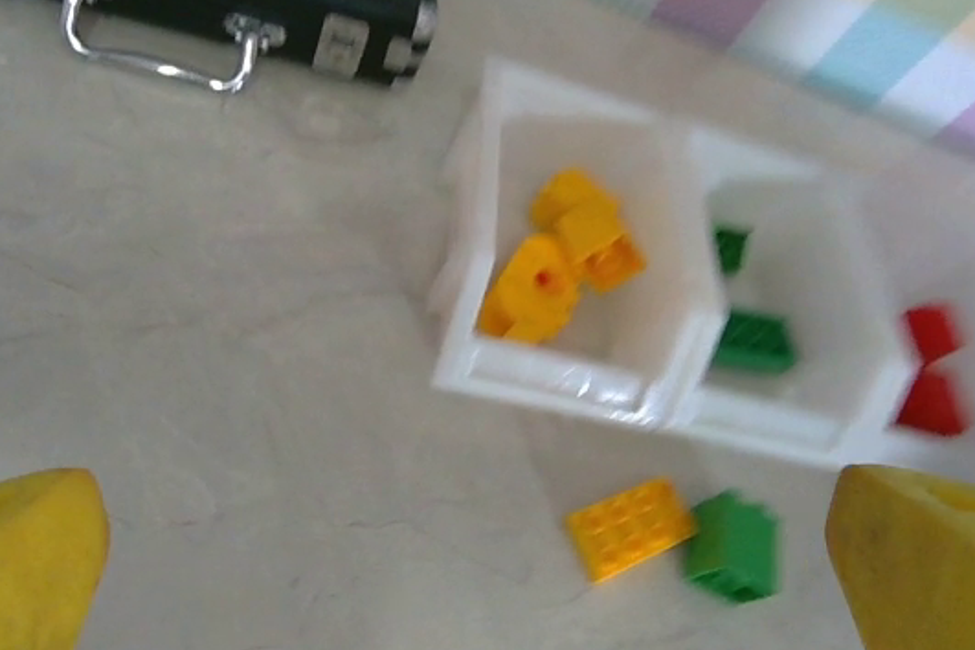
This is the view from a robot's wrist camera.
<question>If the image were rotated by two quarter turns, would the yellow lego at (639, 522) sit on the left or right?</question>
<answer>Left.</answer>
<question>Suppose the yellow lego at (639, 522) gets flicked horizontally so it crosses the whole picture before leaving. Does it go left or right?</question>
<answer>Left.</answer>
